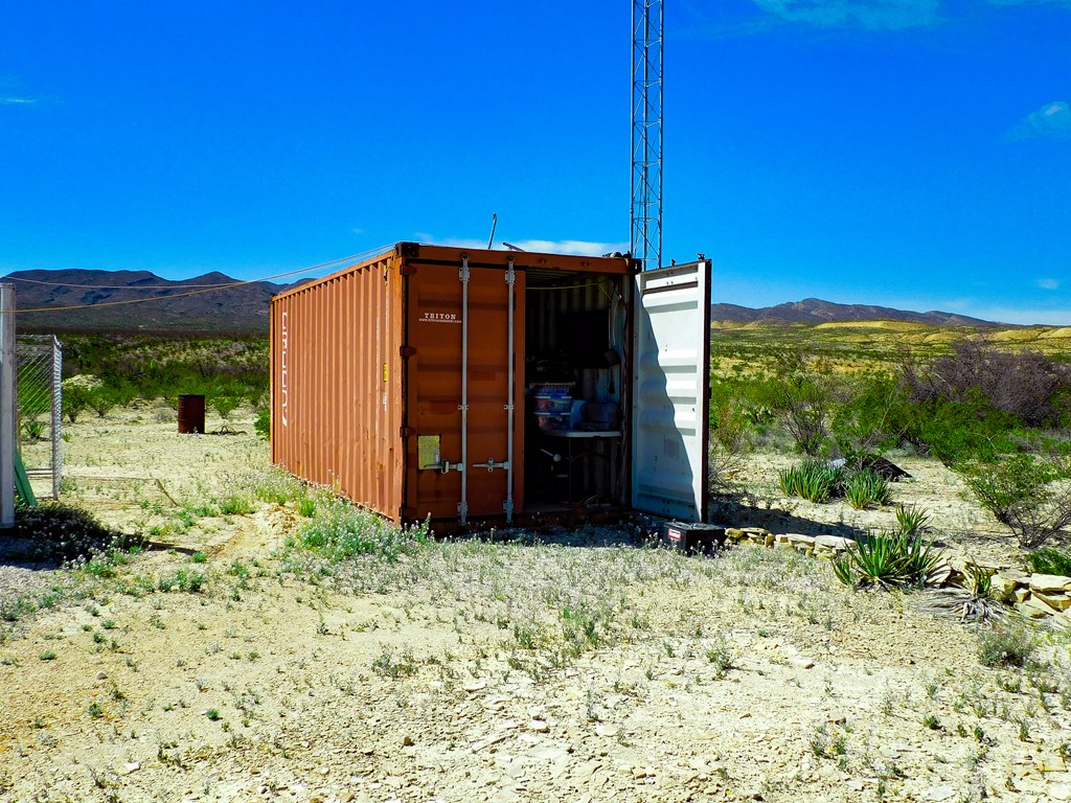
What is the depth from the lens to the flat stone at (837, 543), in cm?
850.8
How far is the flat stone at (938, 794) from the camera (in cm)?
385.2
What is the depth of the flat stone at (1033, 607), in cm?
655.1
